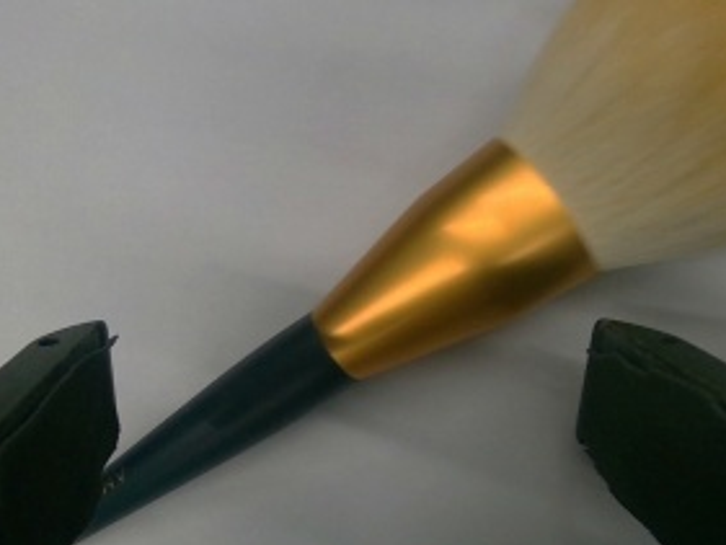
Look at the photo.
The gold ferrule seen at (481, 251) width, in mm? 26 mm
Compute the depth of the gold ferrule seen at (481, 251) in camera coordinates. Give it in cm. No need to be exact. 10 cm, roughly.
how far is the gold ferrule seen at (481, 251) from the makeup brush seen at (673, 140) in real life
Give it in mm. They're about 32 mm apart.
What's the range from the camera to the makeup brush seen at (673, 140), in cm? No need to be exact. About 8 cm from the camera.
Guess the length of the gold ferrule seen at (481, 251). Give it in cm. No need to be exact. Estimated 5 cm.
